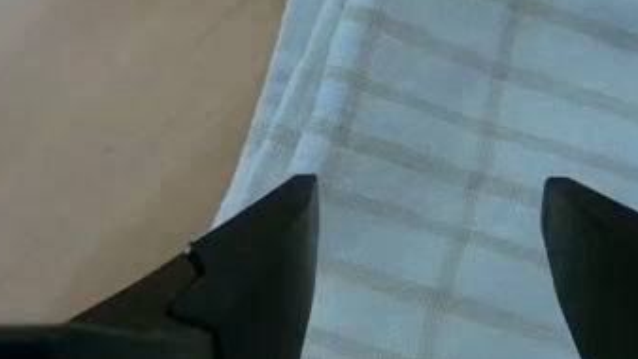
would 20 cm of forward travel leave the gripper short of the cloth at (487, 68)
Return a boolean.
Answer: false
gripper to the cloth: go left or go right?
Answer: right
